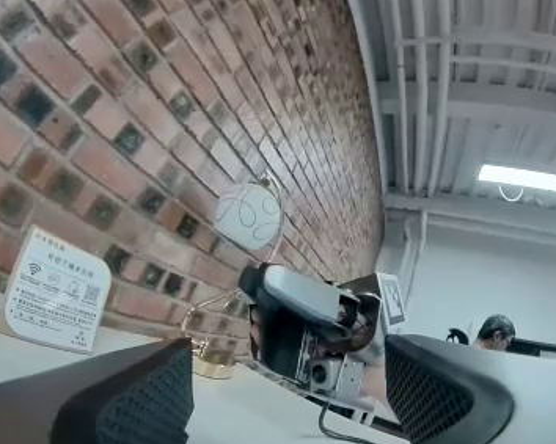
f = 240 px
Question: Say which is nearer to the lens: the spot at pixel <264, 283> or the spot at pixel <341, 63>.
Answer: The spot at pixel <264, 283>

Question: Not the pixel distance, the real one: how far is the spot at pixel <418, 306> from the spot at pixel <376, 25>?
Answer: 292.1 centimeters

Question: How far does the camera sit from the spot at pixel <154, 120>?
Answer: 38.0 centimeters

